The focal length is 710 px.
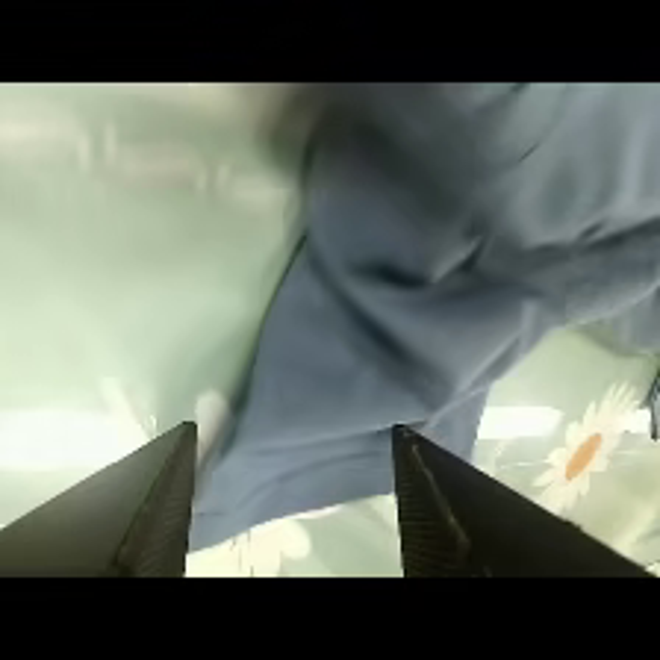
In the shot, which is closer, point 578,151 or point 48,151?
point 48,151

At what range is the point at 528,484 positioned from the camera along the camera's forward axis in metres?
0.446

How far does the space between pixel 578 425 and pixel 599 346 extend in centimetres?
6.5

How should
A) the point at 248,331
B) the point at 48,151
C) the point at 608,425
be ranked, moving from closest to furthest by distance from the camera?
the point at 48,151 → the point at 248,331 → the point at 608,425

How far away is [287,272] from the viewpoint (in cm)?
22.6

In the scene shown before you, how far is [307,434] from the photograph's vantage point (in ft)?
0.885

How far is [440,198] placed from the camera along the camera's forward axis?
25.8cm

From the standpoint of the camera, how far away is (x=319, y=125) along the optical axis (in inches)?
8.08

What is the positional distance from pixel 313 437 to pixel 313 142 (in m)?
0.116

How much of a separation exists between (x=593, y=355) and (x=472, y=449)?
105mm

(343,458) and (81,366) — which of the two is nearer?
(81,366)

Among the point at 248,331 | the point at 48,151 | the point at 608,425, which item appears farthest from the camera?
the point at 608,425

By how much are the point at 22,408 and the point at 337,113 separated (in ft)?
0.396

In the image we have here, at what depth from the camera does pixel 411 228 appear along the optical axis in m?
0.255

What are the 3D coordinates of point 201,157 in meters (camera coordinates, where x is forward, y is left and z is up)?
(0.185, 0.028, 0.048)

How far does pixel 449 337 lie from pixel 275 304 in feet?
0.345

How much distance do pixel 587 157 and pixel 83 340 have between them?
0.233 metres

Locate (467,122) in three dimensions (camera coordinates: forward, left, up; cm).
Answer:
(24.9, -5.6, 7.7)

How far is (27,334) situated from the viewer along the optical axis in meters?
0.176

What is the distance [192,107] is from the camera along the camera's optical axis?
176mm

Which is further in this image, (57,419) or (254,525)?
(254,525)

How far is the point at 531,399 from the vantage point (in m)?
0.387

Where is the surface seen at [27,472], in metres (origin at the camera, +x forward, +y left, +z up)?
(0.196, 0.077, -0.036)
